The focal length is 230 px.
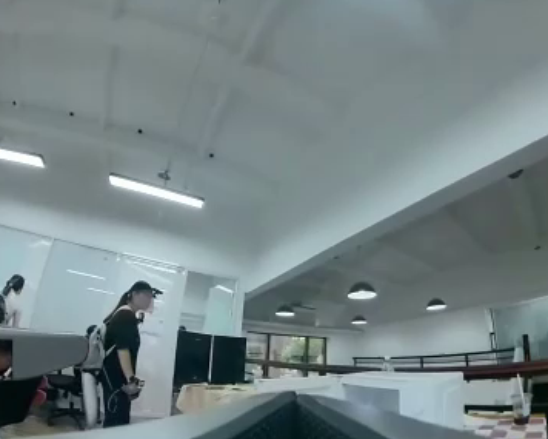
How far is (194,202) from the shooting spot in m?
2.871

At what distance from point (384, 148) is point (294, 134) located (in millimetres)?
1292

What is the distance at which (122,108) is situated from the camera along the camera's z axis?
269.4 cm

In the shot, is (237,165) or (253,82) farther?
(237,165)

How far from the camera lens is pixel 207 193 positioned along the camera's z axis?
3938 mm

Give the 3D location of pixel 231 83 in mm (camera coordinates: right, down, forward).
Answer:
(-475, -1508, 2517)

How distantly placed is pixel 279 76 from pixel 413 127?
1461 millimetres

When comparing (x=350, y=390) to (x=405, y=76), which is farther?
(x=405, y=76)

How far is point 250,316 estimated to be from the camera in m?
5.305

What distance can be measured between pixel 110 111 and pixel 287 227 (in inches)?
112.27

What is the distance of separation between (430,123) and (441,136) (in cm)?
19.4

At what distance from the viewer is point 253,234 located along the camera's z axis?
441.0cm

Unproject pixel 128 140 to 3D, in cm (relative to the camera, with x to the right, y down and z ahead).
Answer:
(-204.2, -118.1, 310.9)

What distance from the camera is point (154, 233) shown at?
3638 millimetres

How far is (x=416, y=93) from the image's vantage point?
188.5 cm

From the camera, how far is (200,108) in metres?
2.771

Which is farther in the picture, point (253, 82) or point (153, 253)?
point (153, 253)

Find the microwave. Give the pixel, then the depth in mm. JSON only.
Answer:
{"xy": [400, 395], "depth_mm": 515}
